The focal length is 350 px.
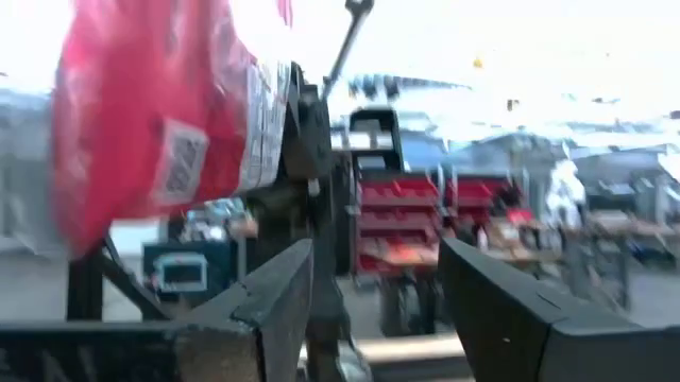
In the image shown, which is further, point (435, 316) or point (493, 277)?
point (435, 316)

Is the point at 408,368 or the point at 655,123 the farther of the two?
the point at 655,123

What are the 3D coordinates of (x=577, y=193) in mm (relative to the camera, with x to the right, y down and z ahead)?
(2208, 7, 3180)

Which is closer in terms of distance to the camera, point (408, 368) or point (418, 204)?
point (408, 368)

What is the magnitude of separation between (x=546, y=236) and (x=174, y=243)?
137.56 inches

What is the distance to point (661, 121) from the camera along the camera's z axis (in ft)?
14.937

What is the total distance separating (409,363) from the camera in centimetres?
63.5

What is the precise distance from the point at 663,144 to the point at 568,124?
48.03 inches

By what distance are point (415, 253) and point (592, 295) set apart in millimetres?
1813

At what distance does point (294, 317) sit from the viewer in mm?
82

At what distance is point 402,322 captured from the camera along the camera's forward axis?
8.994 ft

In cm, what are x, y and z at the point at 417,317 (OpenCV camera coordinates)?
(61.6, 101.3, 277.4)

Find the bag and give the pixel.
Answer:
[160,118]

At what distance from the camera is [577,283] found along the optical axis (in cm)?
332.8

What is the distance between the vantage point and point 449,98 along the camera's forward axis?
180.52 inches

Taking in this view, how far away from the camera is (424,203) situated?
4.282 m

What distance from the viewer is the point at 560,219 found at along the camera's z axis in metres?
3.254

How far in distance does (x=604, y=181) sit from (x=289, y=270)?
573.1 cm
